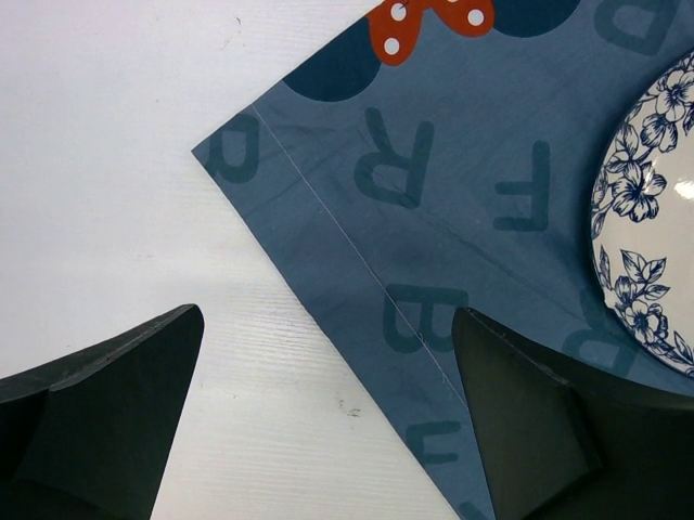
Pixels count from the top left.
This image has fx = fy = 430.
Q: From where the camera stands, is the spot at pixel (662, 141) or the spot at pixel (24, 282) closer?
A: The spot at pixel (662, 141)
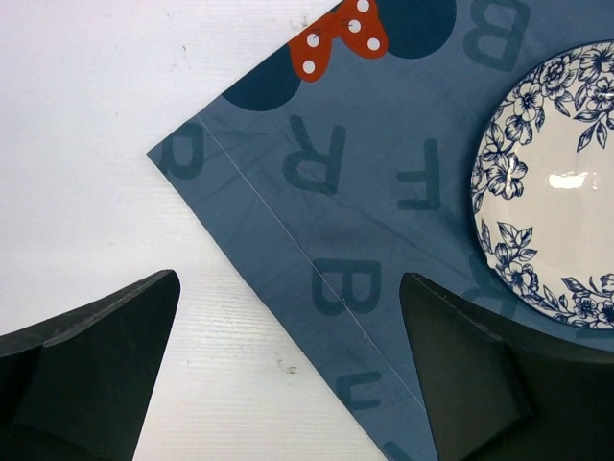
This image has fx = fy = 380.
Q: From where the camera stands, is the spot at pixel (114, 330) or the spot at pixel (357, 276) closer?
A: The spot at pixel (114, 330)
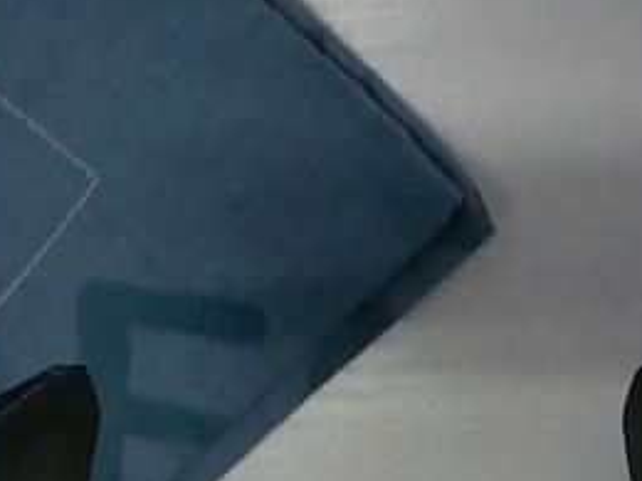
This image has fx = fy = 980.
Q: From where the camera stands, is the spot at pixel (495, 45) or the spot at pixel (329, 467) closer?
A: The spot at pixel (495, 45)
